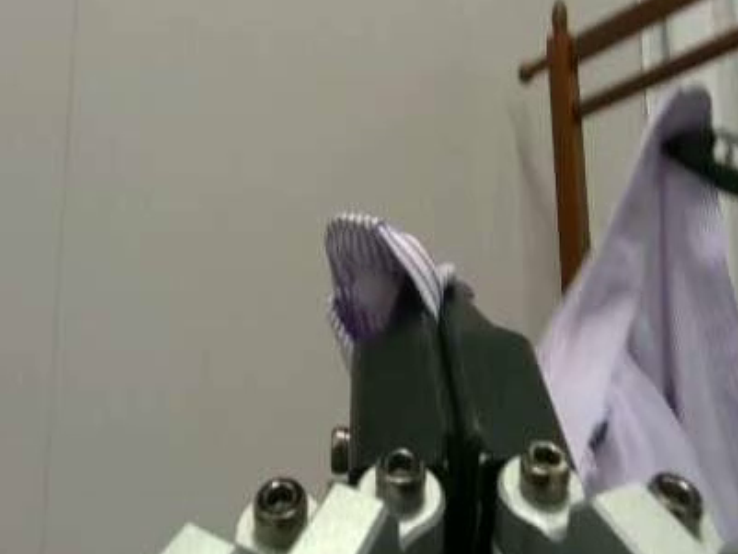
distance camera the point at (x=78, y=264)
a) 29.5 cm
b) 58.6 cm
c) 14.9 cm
b) 58.6 cm
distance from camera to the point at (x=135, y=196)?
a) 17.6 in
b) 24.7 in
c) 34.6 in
b) 24.7 in
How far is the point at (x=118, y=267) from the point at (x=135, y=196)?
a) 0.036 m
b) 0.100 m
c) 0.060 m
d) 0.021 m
c) 0.060 m
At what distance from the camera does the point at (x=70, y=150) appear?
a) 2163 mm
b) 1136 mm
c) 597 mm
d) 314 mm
c) 597 mm
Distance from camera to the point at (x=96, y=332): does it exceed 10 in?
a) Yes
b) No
a) Yes
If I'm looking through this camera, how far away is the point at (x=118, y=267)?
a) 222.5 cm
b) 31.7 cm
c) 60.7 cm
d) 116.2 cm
c) 60.7 cm
